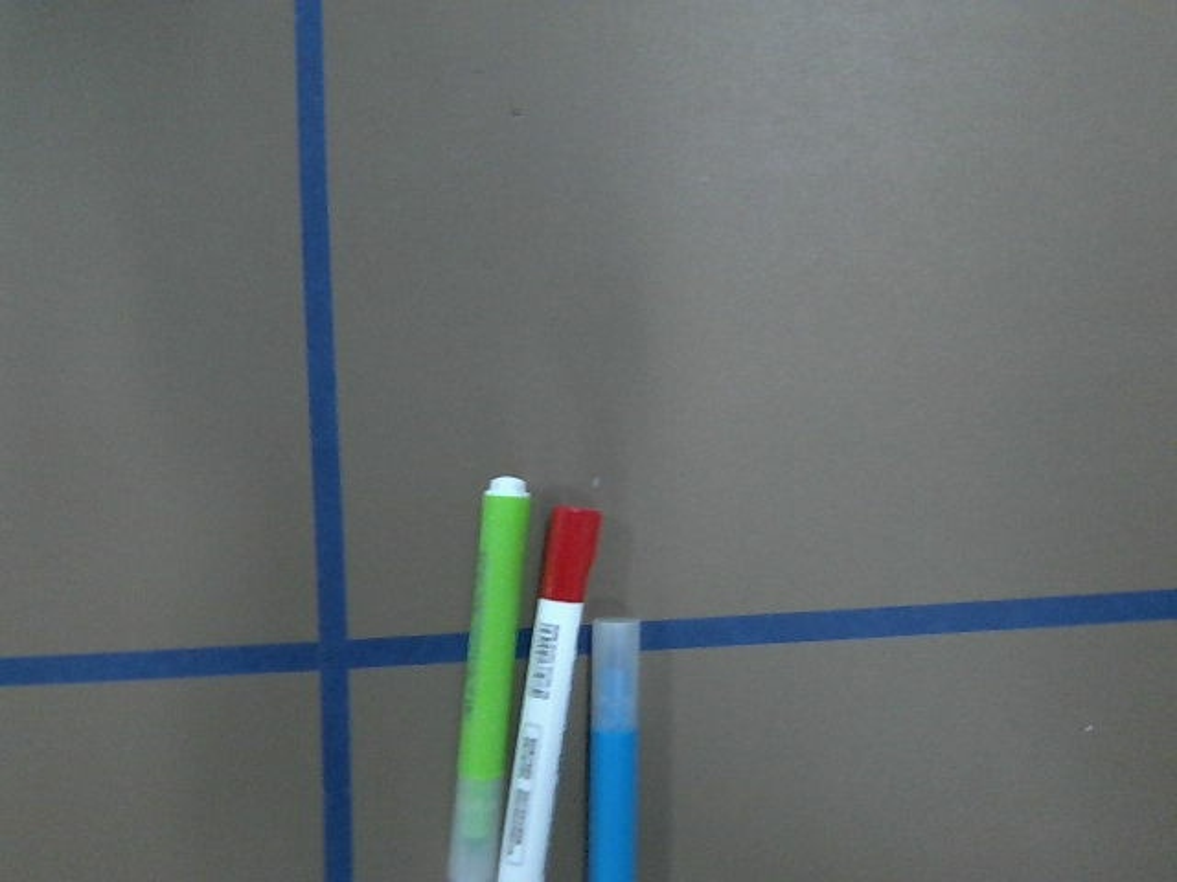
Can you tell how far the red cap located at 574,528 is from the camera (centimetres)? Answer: approx. 28 cm
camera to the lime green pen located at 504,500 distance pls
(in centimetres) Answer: approx. 28 cm
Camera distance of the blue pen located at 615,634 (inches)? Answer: approx. 11 in
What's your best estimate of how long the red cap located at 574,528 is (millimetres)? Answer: approx. 30 mm
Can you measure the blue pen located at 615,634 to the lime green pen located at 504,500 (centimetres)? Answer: approx. 6 cm
